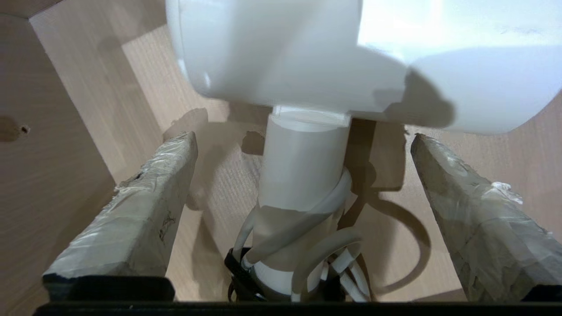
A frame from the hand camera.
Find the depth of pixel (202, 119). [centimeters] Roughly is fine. Pixel (202, 119) sits about 17 centimeters away.
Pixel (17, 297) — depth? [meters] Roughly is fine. Maybe 0.11 meters.
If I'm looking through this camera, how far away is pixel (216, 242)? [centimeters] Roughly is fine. It's roughly 19 centimeters from the lens.
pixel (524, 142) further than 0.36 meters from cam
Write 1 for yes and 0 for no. 0
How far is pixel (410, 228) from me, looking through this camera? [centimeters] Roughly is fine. 17 centimeters, roughly.
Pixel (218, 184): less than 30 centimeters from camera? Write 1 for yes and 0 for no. 1
